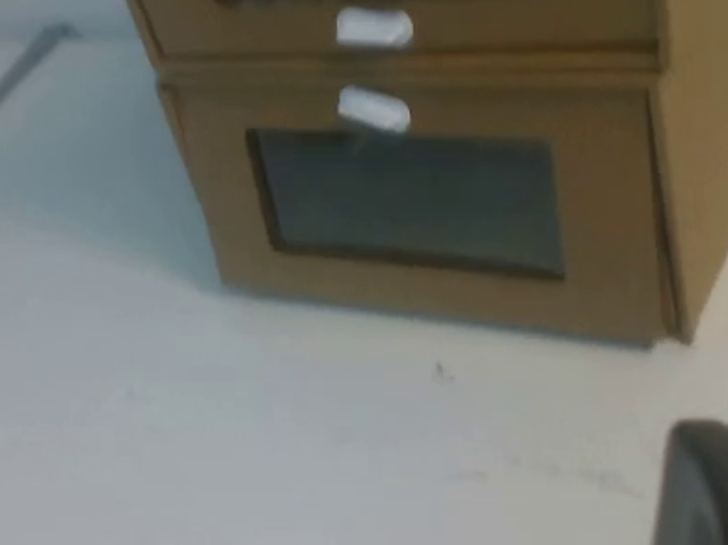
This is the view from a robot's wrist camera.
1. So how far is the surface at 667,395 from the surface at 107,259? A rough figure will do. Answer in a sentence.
The actual distance between the surface at 667,395 and the surface at 107,259 is close to 412 millimeters.
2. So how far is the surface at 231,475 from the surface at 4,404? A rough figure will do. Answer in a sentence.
The actual distance between the surface at 231,475 and the surface at 4,404 is close to 184 millimeters.
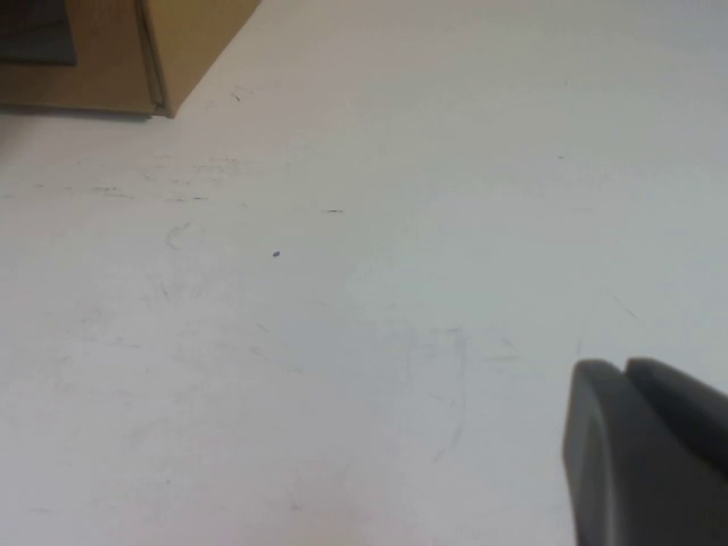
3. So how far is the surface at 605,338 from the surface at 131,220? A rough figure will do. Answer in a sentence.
The actual distance between the surface at 605,338 and the surface at 131,220 is close to 250 millimeters.
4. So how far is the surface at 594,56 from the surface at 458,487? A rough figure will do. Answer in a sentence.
The actual distance between the surface at 594,56 and the surface at 458,487 is close to 393 millimeters.
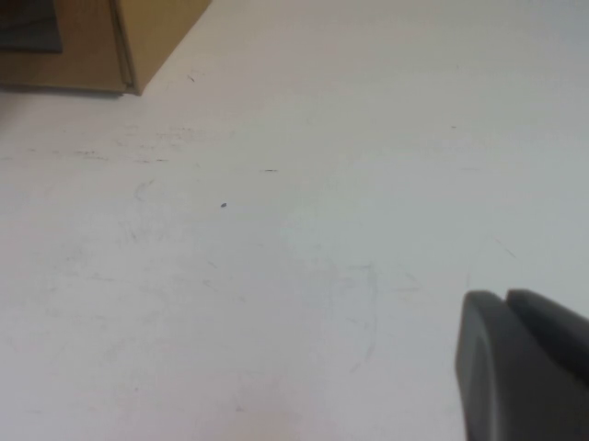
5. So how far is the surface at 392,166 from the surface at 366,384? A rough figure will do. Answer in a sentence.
The actual distance between the surface at 392,166 and the surface at 366,384 is close to 173 millimeters.
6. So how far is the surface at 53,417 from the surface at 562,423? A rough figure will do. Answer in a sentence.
The actual distance between the surface at 53,417 and the surface at 562,423 is close to 228 millimeters.
